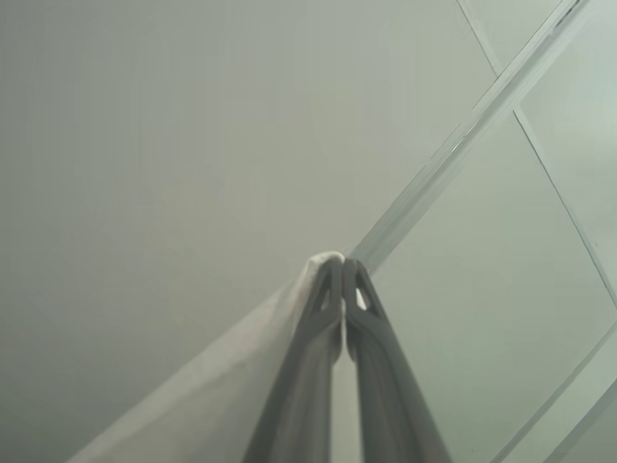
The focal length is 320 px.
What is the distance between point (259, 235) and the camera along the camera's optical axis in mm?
517

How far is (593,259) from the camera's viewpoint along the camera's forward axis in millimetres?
706

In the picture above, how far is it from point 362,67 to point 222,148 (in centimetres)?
23.2

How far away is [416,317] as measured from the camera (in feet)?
2.06

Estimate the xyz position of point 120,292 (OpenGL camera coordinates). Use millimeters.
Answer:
(-265, -87, -472)

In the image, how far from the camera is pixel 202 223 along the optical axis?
0.48 metres

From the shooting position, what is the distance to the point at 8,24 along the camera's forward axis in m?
0.38

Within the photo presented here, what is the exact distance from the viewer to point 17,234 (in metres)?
0.40

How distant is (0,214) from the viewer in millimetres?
391

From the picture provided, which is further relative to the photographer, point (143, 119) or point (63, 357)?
point (63, 357)

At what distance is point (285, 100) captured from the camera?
1.476ft

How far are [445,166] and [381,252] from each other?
0.650 feet

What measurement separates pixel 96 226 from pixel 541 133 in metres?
0.79

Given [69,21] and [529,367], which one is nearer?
[69,21]

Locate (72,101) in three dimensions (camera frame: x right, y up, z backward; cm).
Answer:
(-29.2, 16.1, -42.5)

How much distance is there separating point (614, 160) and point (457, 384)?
2.224ft
